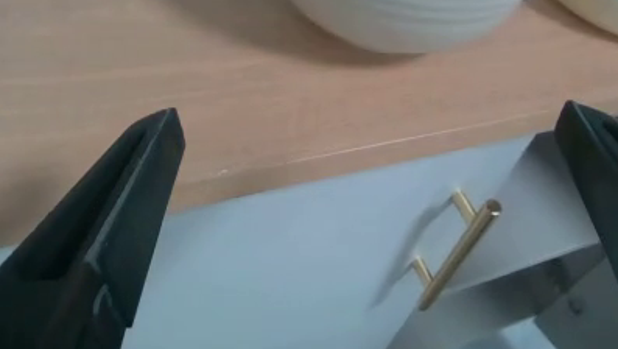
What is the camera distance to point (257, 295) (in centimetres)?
32.3

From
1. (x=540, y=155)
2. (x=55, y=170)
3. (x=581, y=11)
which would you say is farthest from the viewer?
(x=540, y=155)

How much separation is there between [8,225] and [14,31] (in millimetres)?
99

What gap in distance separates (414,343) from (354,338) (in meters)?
0.377

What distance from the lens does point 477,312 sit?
0.891 meters

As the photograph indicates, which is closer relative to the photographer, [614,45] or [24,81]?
[24,81]

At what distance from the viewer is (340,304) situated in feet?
1.316

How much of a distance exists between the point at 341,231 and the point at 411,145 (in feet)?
0.308

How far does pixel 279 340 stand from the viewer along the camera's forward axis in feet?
1.360

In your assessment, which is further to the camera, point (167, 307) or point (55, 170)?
point (167, 307)

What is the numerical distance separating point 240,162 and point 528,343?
1.016 metres

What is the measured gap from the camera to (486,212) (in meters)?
0.306

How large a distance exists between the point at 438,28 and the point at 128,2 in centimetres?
14.5

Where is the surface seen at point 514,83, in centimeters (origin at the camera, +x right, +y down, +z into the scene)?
(10.2, -4.5, 24.2)

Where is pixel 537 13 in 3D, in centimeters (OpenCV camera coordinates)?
(13.9, -9.8, 29.3)

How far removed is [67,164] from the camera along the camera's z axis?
0.174m

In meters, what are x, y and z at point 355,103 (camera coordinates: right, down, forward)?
(0.020, -0.031, 0.215)

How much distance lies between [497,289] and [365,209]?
0.738 meters

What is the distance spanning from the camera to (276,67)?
8.77 inches

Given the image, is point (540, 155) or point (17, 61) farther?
point (540, 155)

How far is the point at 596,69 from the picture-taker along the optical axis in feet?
0.859

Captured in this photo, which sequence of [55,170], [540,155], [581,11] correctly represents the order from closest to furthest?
[55,170], [581,11], [540,155]

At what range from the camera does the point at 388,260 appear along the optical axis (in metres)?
0.362
